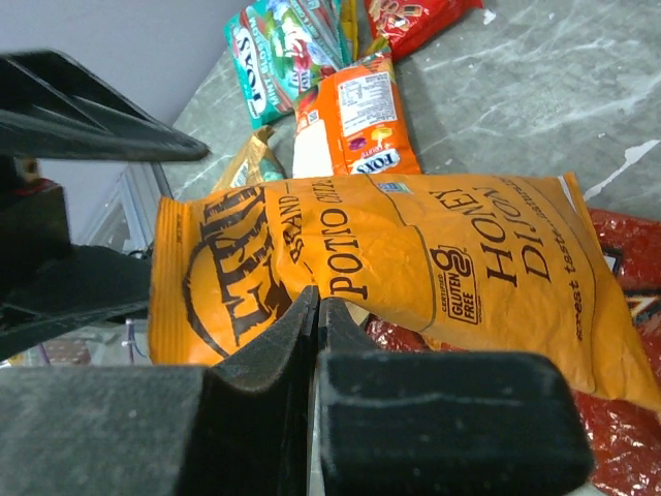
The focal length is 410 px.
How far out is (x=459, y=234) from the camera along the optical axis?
0.609 ft

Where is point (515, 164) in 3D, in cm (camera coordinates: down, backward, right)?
(-6.4, -32.4, 14.2)

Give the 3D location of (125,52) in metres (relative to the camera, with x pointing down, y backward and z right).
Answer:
(-0.274, -0.571, -0.302)

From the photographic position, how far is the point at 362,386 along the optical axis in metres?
0.032

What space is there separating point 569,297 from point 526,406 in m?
0.184

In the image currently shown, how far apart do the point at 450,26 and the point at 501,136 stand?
130mm

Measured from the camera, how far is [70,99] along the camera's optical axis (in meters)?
0.166

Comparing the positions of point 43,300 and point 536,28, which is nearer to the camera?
point 43,300

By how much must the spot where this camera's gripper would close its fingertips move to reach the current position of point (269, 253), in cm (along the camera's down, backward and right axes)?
(-1.3, -3.0, -2.8)

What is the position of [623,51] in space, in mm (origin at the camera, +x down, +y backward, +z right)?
(-142, -293, 208)

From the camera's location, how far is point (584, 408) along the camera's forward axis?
10.12 inches

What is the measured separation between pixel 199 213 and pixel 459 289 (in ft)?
0.449

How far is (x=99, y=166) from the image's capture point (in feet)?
2.258

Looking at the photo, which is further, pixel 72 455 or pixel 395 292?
pixel 395 292

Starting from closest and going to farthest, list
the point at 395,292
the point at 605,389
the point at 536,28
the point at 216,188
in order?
the point at 395,292 < the point at 605,389 < the point at 536,28 < the point at 216,188

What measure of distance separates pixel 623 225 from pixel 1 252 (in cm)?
35.4

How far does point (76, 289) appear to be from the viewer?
199 mm

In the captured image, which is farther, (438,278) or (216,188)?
(216,188)

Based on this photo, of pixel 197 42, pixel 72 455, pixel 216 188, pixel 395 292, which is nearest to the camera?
pixel 72 455

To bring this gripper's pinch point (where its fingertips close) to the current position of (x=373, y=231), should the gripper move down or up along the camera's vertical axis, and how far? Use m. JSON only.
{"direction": "up", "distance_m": 0.023}

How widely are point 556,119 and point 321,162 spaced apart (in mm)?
196

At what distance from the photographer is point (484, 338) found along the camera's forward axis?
170mm

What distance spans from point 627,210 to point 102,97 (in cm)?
32.0

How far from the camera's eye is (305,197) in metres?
0.198

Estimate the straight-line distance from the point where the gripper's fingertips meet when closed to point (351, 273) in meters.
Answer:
0.016

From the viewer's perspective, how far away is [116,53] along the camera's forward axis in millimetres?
567

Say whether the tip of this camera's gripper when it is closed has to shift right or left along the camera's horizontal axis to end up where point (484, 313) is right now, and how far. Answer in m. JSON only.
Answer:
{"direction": "right", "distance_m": 0.065}
